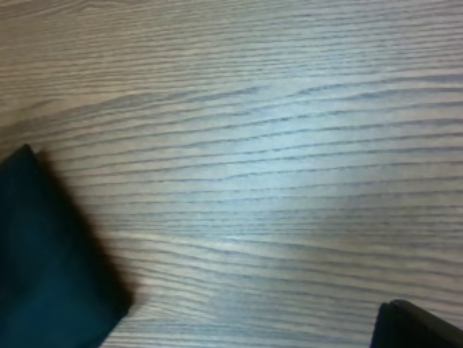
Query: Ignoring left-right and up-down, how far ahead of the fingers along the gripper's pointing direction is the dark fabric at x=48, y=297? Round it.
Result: approximately 21 cm
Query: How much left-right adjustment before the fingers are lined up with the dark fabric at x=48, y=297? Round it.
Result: left: 10 cm
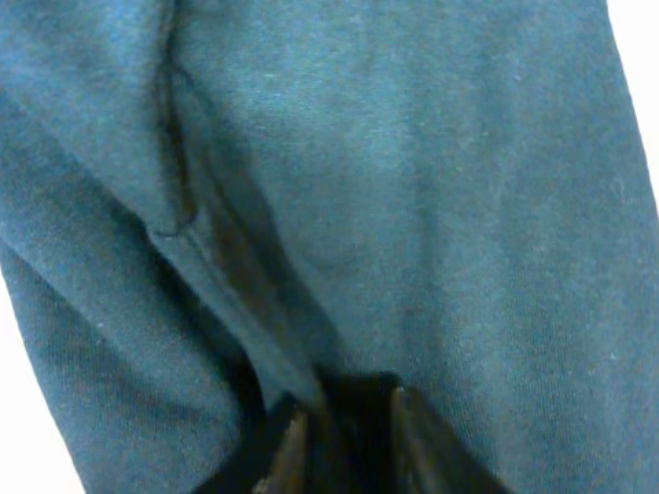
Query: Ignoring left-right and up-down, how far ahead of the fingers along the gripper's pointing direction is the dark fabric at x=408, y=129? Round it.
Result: approximately 4 cm
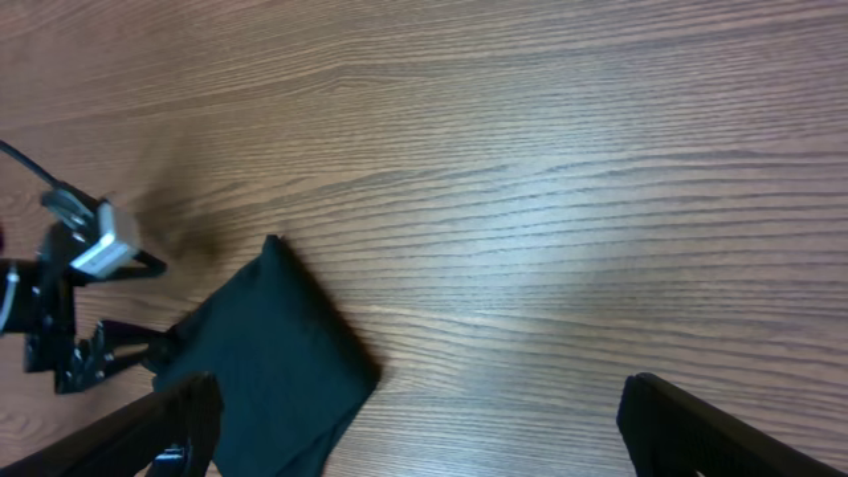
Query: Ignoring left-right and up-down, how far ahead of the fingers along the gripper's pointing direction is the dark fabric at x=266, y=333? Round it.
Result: approximately 25 cm
